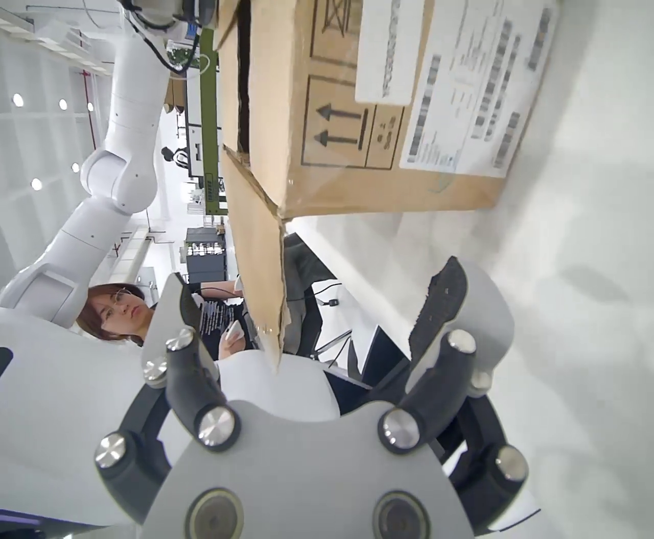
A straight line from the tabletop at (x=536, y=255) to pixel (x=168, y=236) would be 670.3 cm long.
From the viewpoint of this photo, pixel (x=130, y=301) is 82.2 cm away.
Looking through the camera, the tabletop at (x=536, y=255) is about 15.0 cm away.
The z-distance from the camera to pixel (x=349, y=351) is 86.0 cm.
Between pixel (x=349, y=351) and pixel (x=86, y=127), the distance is 767.8 cm.
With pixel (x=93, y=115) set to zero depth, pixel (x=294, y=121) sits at -511.1 cm.
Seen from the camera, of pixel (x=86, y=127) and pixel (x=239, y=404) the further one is pixel (x=86, y=127).
